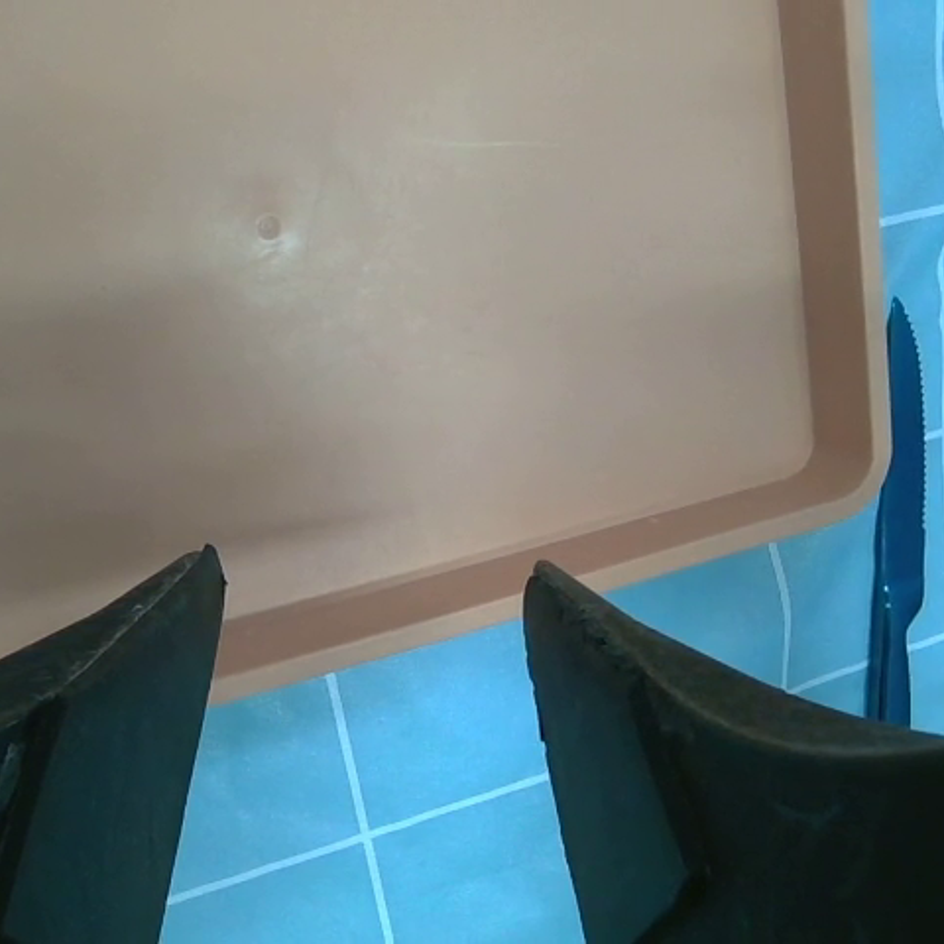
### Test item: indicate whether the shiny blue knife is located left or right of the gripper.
right

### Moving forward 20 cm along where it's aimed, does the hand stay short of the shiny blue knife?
no

